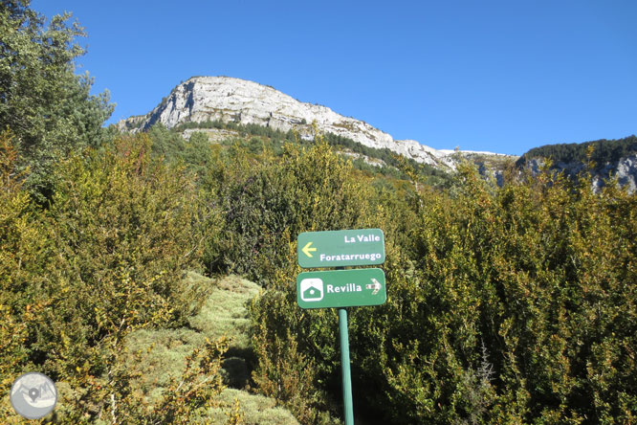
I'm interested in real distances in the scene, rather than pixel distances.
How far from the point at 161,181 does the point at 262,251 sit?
491 centimetres

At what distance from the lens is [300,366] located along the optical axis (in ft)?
23.8

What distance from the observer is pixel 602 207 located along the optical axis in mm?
7336

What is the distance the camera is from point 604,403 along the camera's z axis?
446 cm

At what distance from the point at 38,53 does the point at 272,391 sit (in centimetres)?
1881

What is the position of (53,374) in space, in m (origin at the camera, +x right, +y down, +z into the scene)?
(-5.21, 3.18, 6.61)

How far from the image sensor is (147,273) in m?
8.02

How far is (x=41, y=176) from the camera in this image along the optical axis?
1705cm

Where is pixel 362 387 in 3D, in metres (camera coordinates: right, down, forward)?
(1.03, 4.13, 7.96)

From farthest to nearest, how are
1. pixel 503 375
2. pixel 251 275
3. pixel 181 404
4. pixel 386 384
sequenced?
1. pixel 251 275
2. pixel 386 384
3. pixel 503 375
4. pixel 181 404

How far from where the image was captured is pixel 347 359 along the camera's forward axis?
370 cm

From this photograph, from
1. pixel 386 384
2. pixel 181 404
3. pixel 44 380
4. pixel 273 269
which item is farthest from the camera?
pixel 273 269

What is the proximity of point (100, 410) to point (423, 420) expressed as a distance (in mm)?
4797

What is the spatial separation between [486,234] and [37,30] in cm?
2241

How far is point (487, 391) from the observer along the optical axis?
16.6ft

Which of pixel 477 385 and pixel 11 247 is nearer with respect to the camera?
pixel 477 385

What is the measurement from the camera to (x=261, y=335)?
728 centimetres

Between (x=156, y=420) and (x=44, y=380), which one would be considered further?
(x=156, y=420)

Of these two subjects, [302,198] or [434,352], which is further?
[302,198]

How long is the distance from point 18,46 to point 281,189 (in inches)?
512

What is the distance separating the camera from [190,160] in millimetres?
45500

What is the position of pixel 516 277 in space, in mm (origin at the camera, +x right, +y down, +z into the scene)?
(3239, 1054, 5488)

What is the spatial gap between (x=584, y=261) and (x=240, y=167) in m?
14.8
